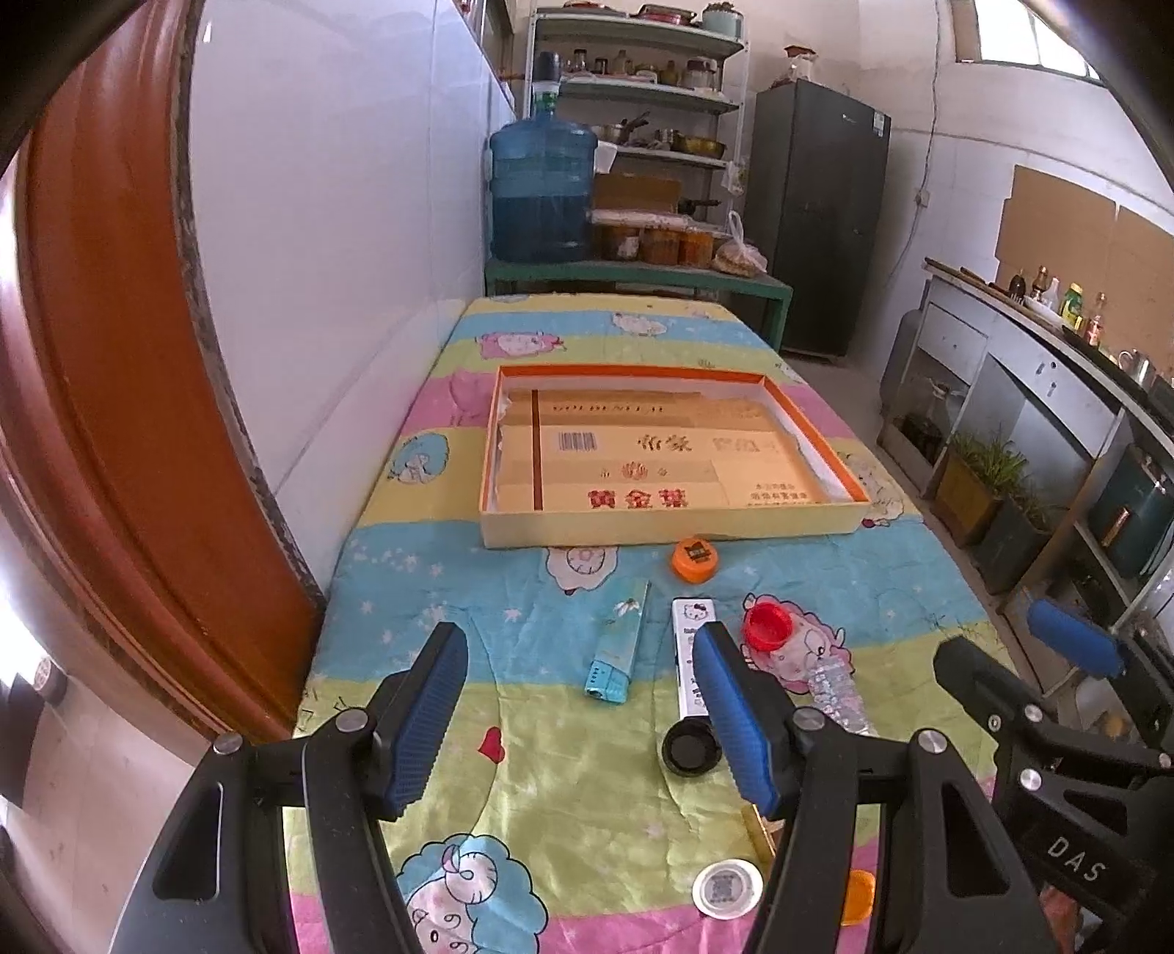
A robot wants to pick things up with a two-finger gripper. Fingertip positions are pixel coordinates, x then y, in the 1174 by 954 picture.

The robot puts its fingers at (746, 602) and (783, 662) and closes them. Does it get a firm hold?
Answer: Yes

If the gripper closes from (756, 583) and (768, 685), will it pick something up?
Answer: Yes

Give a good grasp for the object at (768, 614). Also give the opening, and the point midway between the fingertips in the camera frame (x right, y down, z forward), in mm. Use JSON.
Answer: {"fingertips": [[730, 608], [799, 652]], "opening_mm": 53, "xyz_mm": [113, 73, 255]}

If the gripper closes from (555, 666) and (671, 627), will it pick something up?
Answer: No

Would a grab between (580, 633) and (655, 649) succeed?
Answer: Yes

